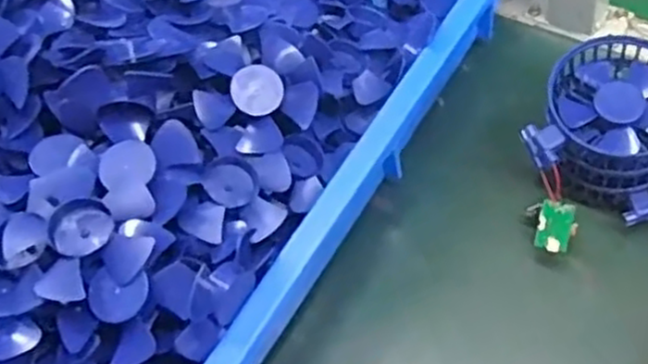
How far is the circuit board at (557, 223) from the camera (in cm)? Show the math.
Edges: (553, 200), (553, 254)
Actual size ≈ 3.4 cm
Size in pixels = 254 - 200 = 54 px
Focal length ≈ 730 px
Distance from the camera = focal length × actual size / size in pixels = 730 × 3.4 / 54 = 46.0 cm
